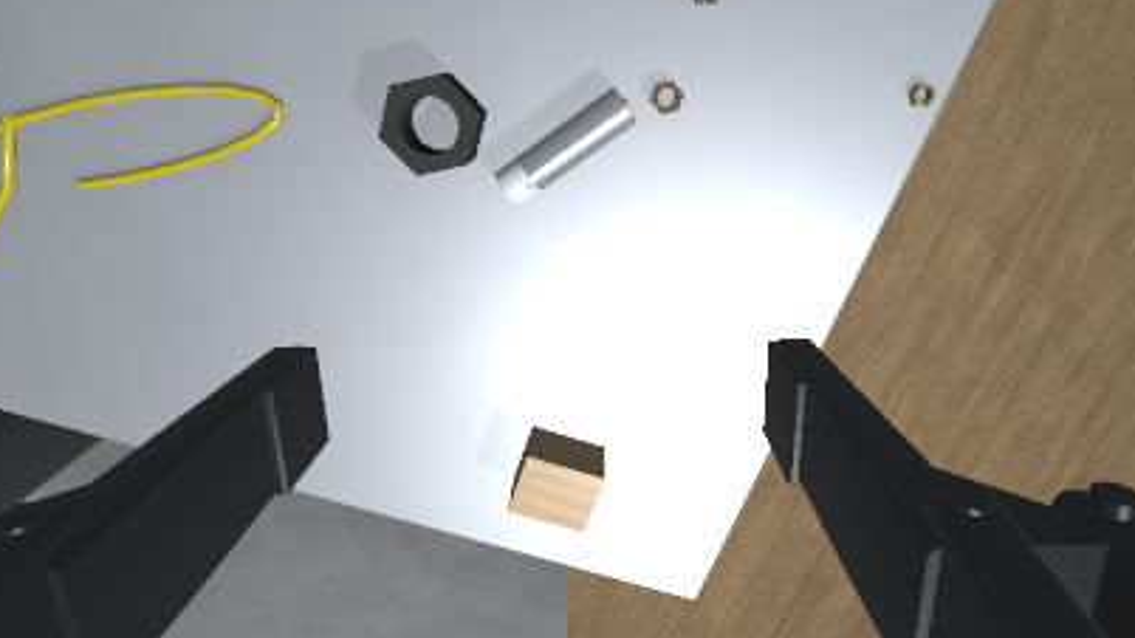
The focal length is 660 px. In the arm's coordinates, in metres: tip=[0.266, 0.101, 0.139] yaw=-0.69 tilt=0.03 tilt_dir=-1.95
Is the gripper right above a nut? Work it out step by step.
Nut: pixel (673, 105)
Spot straight below the gripper: (573, 190)
Gap right in the image ≈ 0.045 m
Gap up in the image ≈ 0.038 m
Image right, in the arm's axes = (cos(yaw), sin(yaw)) = (cos(-0.69), sin(-0.69)) = (0.771, -0.637)
Image up, in the arm's axes = (-sin(yaw), cos(yaw)) = (0.637, 0.771)
Move = gap right × image right + gap up × image up = 0.045 × (0.771, -0.637) + 0.038 × (0.637, 0.771) = (0.059, 0.001) m
Target = tip + move = (0.266, 0.101) + (0.059, 0.001) = (0.325, 0.102) m
Length of the move = √(0.059² + 0.001²) = 0.059 m
Lined up (within 0.02 m)? 0.059 ≥ 0.02, so no
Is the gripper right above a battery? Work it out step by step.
Battery: pixel (566, 148)
Spot straight below the gripper: (573, 190)
Gap right in the image ≈ -0.002 m
Gap up in the image ≈ 0.022 m
Image right, in the arm's axes = (cos(yaw), sin(yaw)) = (cos(-0.69), sin(-0.69)) = (0.771, -0.637)
Image up, in the arm's axes = (-sin(yaw), cos(yaw)) = (0.637, 0.771)
Move = gap right × image right + gap up × image up = -0.002 × (0.771, -0.637) + 0.022 × (0.637, 0.771) = (0.012, 0.018) m
Target = tip + move = (0.266, 0.101) + (0.012, 0.018) = (0.278, 0.119) m
Length of the move = √(0.012² + 0.018²) = 0.022 m
Lined up (within 0.02 m)? 0.022 ≥ 0.02, so no
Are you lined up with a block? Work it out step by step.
Block: pixel (557, 481)
Spot straight below the gripper: (573, 190)
Gap right in the image ≈ -0.012 m
Gap up in the image ≈ -0.138 m
Image right, in the arm's axes = (cos(yaw), sin(yaw)) = (cos(-0.69), sin(-0.69)) = (0.771, -0.637)
Image up, in the arm's axes = (-sin(yaw), cos(yaw)) = (0.637, 0.771)
Move = gap right × image right + gap up × image up = -0.012 × (0.771, -0.637) + (-0.138) × (0.637, 0.771) = (-0.097, -0.099) m
Target = tip + move = (0.266, 0.101) + (-0.097, -0.099) = (0.169, 0.002) m
Length of the move = √((-0.097)² + (-0.099)²) = 0.139 m
Lined up (within 0.02 m)? 0.139 ≥ 0.02, so no
